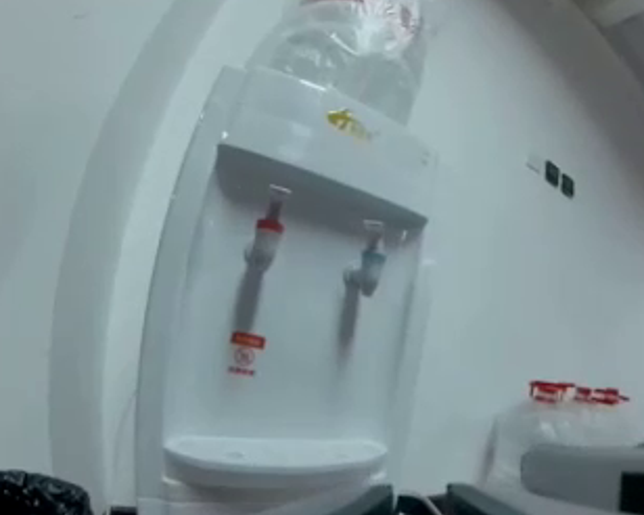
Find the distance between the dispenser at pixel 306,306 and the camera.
34.5 centimeters.
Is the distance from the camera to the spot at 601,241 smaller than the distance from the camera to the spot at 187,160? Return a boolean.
False
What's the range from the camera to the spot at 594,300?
107.8 centimeters.
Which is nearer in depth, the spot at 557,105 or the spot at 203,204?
The spot at 203,204.
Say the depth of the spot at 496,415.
83.3 centimeters.
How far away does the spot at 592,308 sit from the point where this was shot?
106.7 centimeters.
